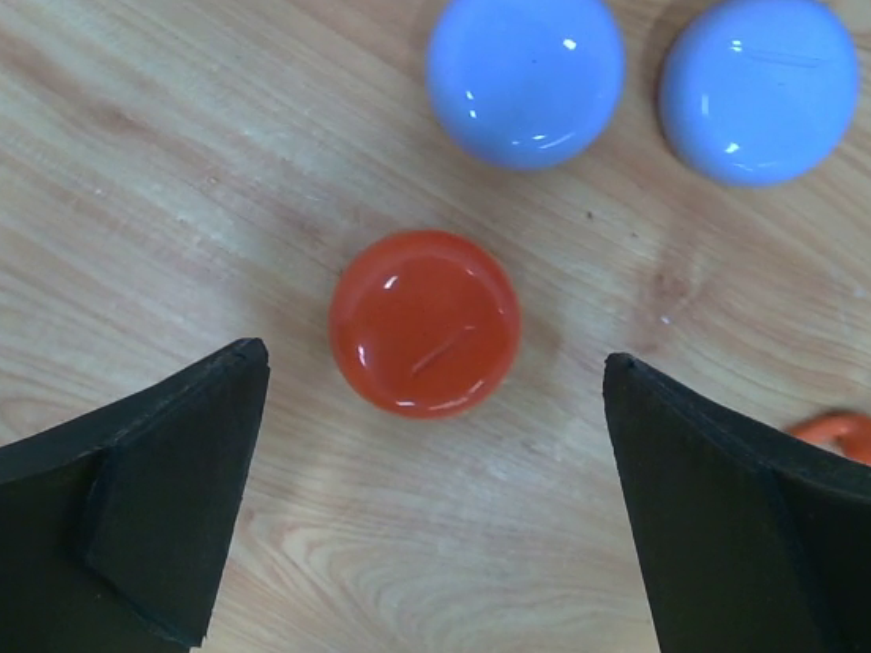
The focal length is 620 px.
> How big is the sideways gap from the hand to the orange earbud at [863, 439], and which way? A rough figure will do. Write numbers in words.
right thirteen centimetres
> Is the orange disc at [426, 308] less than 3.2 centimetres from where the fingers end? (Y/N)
Y
